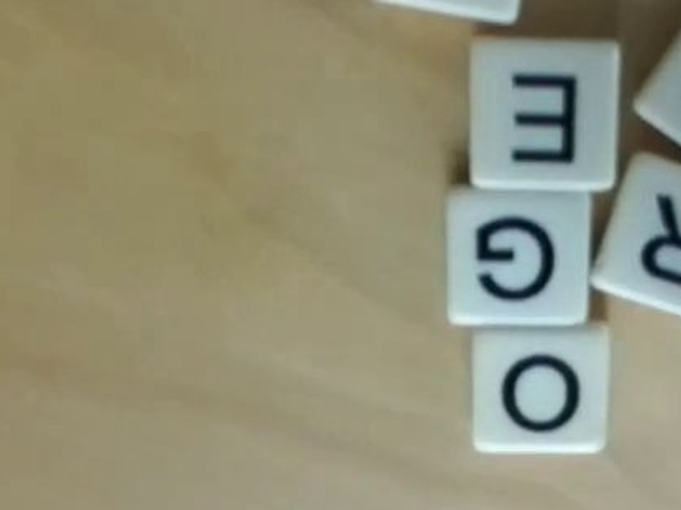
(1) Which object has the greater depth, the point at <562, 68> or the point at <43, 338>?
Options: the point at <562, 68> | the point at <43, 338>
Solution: the point at <43, 338>
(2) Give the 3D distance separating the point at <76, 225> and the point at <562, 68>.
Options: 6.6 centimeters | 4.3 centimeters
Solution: 6.6 centimeters
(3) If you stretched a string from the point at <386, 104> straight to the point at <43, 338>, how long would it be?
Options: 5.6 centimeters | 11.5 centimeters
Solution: 5.6 centimeters
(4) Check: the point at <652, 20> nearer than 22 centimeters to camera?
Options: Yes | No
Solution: Yes
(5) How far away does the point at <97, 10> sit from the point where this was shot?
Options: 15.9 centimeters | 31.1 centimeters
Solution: 15.9 centimeters
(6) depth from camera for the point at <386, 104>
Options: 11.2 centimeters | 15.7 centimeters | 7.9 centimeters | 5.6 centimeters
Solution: 15.7 centimeters
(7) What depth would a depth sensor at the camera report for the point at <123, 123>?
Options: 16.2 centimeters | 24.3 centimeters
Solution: 16.2 centimeters
